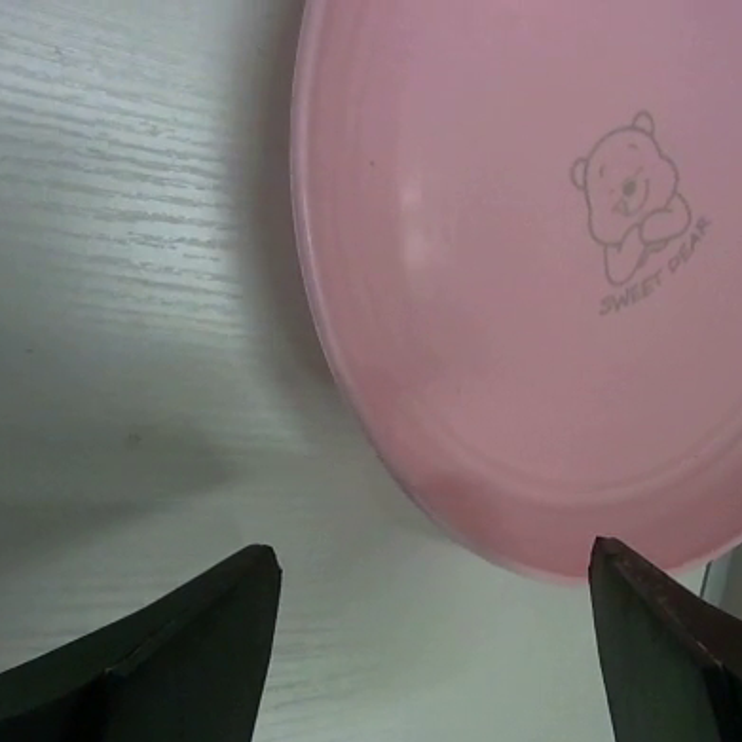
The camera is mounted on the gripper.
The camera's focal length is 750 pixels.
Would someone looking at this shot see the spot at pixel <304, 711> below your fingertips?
Yes.
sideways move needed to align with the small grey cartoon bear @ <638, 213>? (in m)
0.055 meters to the right.
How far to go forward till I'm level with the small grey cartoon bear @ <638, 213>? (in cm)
10.3 centimeters.
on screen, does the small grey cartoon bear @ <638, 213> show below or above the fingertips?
Above.
